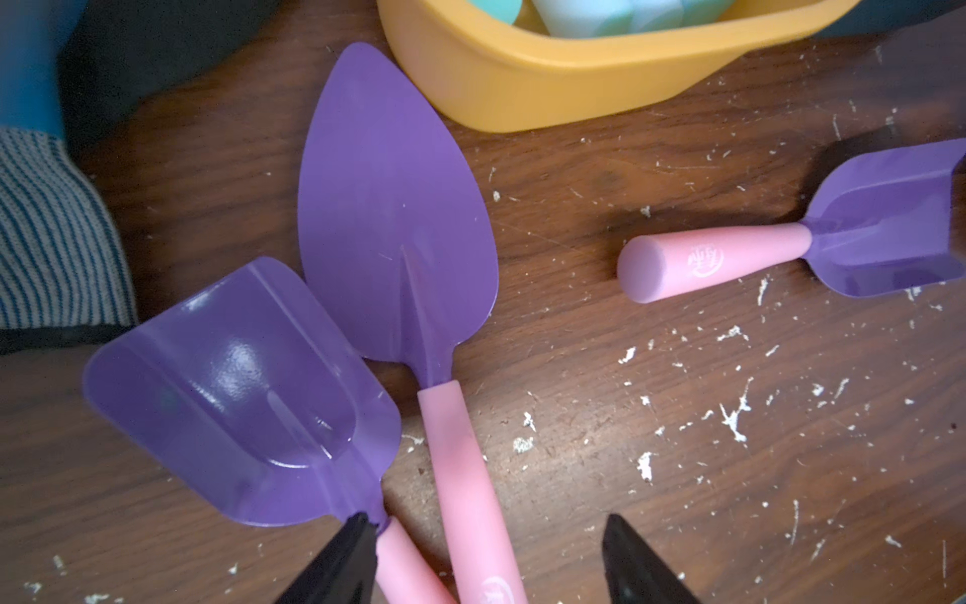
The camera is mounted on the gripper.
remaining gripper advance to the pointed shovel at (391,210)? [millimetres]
68 mm
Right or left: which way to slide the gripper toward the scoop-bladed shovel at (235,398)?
Left
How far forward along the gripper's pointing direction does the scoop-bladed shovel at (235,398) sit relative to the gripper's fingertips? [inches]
1.2 in
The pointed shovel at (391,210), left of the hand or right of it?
Left
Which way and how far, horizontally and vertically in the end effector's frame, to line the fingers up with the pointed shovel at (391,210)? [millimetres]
34 mm to the left and 67 mm up
